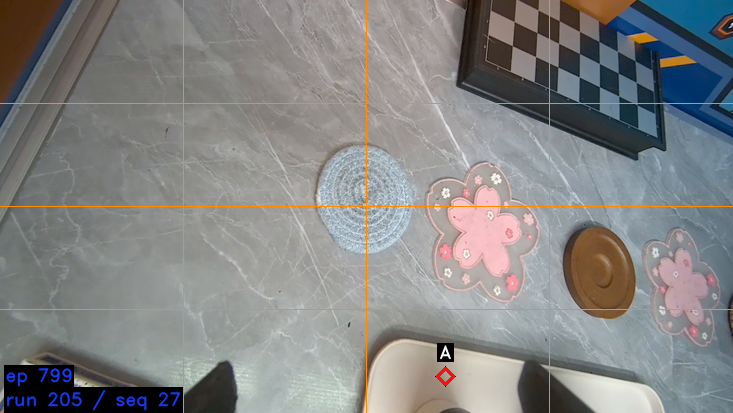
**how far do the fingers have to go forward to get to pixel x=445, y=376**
Approximately 13.5 centimeters

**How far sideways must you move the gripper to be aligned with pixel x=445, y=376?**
7.1 centimeters right

